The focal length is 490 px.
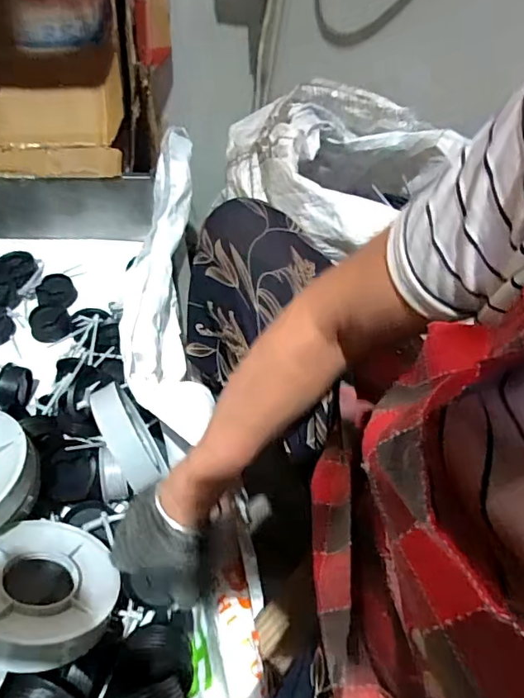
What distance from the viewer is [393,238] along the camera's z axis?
1.016ft

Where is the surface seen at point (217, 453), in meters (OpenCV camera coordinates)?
(-0.038, 0.087, 0.407)

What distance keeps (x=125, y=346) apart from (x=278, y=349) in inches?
11.66

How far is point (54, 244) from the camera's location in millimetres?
988

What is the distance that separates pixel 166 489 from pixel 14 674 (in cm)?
20.5

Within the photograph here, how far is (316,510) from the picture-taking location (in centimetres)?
35.4

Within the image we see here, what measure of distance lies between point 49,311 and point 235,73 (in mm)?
574

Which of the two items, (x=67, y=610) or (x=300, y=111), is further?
(x=300, y=111)

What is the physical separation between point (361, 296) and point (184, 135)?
67.1cm

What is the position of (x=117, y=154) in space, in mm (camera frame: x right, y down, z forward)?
(-294, -394, 967)

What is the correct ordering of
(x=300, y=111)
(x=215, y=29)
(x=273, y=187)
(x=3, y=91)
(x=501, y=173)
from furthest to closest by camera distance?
(x=3, y=91) > (x=215, y=29) > (x=300, y=111) > (x=273, y=187) > (x=501, y=173)

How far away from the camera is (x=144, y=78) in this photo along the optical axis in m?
0.814

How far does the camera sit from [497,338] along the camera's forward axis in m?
0.242

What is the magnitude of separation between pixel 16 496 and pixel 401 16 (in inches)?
35.82

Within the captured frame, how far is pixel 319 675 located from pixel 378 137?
0.727 metres

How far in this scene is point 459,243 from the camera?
0.265 m

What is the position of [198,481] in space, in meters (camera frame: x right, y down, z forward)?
(-0.055, 0.111, 0.411)

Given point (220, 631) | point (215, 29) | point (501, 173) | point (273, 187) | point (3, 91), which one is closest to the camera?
point (501, 173)

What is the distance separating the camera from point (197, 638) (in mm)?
511

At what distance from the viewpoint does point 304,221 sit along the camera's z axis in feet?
1.987

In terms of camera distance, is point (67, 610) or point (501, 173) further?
point (67, 610)

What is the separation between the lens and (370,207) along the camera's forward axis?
581 mm

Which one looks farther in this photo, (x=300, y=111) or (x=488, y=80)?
(x=488, y=80)
